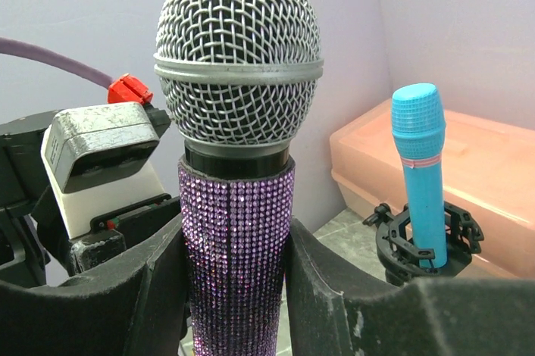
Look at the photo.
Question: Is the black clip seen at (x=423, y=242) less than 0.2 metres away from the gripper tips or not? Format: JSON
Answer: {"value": false}

